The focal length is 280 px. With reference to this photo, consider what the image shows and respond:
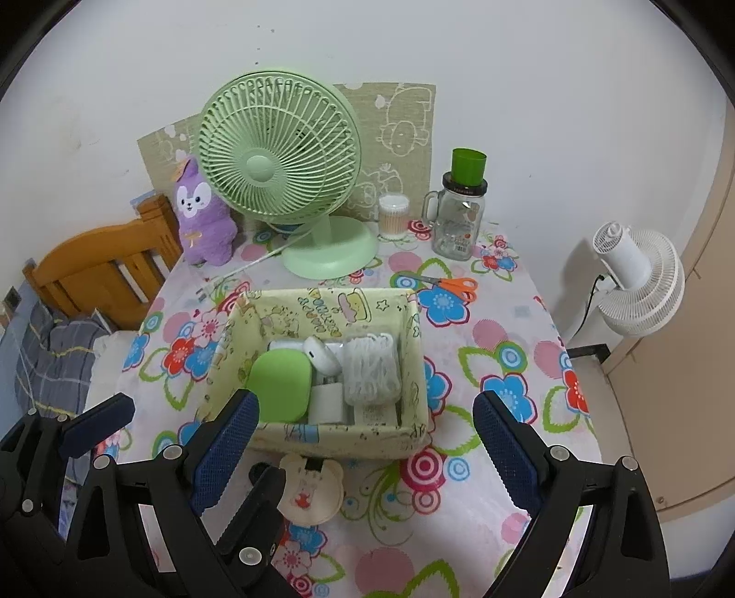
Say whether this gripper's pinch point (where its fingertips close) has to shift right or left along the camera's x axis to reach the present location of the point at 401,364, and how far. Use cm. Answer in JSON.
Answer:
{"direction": "right", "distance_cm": 3.6}

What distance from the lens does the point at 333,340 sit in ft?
1.144

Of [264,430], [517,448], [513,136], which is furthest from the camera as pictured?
[513,136]

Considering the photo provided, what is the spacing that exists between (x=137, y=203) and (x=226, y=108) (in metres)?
0.474

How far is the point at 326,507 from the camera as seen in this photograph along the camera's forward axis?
23.2 centimetres

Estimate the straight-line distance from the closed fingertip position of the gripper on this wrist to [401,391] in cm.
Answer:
15.9

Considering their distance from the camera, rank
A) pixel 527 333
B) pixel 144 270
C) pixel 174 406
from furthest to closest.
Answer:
pixel 144 270
pixel 527 333
pixel 174 406

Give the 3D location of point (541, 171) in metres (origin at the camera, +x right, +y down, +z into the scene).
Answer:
(0.380, -0.309, 0.466)

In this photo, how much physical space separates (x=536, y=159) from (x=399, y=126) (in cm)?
29.9

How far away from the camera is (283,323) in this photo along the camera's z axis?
1.090 ft

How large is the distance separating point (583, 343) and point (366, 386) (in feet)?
4.207

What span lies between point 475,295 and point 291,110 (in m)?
0.358

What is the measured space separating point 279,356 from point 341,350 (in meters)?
0.079

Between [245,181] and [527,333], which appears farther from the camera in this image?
[527,333]

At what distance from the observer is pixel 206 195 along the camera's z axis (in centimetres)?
42.1

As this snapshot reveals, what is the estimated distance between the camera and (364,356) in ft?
0.993

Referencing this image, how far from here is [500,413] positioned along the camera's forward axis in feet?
0.300

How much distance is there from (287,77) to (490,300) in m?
0.406

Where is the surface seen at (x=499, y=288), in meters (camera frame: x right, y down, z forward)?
(0.219, -0.043, 0.426)

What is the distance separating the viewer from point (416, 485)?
0.251 m

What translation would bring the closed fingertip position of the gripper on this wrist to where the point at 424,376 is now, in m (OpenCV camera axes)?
(0.049, 0.015, 0.102)

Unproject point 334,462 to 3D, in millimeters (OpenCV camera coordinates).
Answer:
(-32, 154, 266)

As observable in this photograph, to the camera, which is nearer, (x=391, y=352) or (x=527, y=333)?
(x=391, y=352)

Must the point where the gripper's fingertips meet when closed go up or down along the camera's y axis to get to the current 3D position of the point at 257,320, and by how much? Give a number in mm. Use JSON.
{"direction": "up", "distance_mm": 30}

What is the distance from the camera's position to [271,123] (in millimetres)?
228

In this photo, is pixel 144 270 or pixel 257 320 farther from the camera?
pixel 144 270

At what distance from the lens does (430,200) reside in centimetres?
44.5
